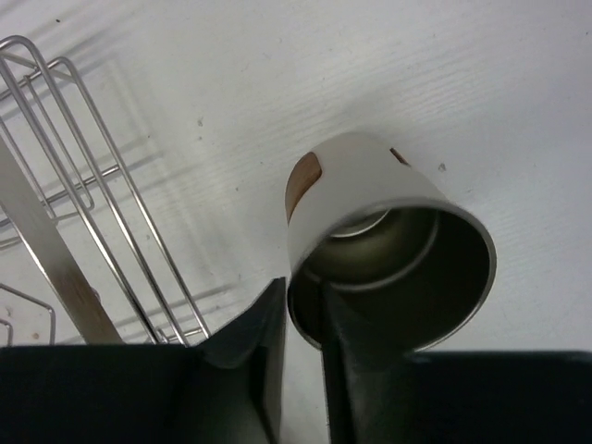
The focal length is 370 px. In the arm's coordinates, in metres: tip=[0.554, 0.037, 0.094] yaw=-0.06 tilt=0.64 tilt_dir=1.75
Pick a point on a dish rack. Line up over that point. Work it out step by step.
Dish rack: pixel (42, 74)
Going straight down, the gripper lands at: (323, 225)
Gap right in the image ~ -0.170 m
Gap up in the image ~ 0.090 m
Image right, in the arm's axes = (cos(yaw), sin(yaw)) = (cos(-0.06), sin(-0.06)) = (0.998, -0.060)
Image up, in the arm's axes = (-sin(yaw), cos(yaw)) = (0.060, 0.998)
Move = gap right * image right + gap up * image up = -0.170 * (0.998, -0.060) + 0.090 * (0.060, 0.998) = (-0.164, 0.100) m
Target = tip + move = (0.554, 0.037) + (-0.164, 0.100) = (0.390, 0.137) m
Length of the move = sqrt((-0.164)**2 + 0.100**2) = 0.192 m
Lined up already (within 0.02 m)? 0.192 >= 0.02, so no
